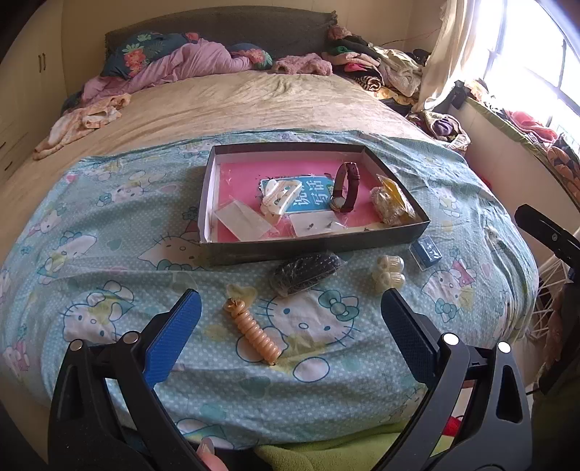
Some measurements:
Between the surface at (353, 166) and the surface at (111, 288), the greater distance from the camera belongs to the surface at (353, 166).
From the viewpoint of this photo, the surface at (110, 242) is 24 cm away.
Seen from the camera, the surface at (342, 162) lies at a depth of 42 cm.
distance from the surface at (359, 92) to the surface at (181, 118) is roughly 91 cm
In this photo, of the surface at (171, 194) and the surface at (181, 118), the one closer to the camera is the surface at (171, 194).
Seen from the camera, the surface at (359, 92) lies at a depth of 98 cm.
